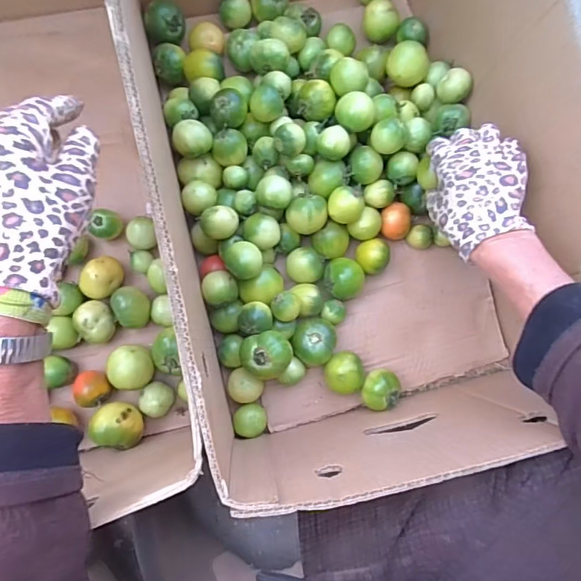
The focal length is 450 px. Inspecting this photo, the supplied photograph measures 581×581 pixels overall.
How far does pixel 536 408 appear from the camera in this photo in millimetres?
385

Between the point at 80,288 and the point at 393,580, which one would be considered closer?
the point at 393,580

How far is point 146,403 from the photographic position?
0.461 m

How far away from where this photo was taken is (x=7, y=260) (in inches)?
9.55

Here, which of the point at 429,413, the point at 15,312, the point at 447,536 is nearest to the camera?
the point at 15,312

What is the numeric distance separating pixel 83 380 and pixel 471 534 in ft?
1.260

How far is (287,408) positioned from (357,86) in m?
0.357

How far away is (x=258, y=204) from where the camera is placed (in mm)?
472

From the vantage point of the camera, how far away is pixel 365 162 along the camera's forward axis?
0.480m

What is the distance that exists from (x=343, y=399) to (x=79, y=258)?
33.3 centimetres

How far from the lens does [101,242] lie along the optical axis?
50.4cm

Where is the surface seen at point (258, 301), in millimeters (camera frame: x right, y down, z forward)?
(-34, 12, 463)

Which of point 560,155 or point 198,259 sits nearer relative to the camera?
point 560,155

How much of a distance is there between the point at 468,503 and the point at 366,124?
36.4 centimetres

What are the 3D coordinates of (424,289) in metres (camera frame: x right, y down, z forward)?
(0.157, -0.001, 0.524)

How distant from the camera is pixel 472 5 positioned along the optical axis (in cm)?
47.5

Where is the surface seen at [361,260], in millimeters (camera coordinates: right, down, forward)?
(81, -34, 505)

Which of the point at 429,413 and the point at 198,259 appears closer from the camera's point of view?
the point at 429,413

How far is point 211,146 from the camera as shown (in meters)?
0.472

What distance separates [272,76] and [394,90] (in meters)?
0.148

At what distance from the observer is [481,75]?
48.7 cm

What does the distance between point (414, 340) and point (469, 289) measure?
89mm

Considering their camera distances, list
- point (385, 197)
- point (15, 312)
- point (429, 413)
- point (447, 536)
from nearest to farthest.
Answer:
point (15, 312) < point (447, 536) < point (429, 413) < point (385, 197)
